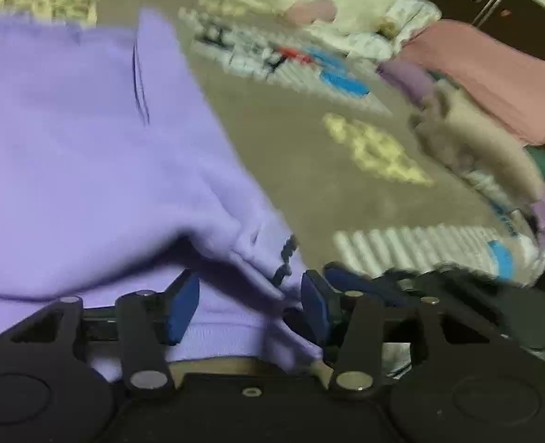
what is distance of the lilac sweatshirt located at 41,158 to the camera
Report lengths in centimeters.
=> Its depth is about 18.1cm.
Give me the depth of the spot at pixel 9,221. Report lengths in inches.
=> Its depth is about 5.7in.
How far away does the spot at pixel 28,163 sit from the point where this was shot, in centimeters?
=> Around 17.4cm.
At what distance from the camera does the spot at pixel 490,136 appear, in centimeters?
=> The camera is 46.3cm from the spot at pixel 490,136.
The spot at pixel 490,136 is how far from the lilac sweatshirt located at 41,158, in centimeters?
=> The distance is about 57.6cm.
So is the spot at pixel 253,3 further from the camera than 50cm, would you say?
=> yes
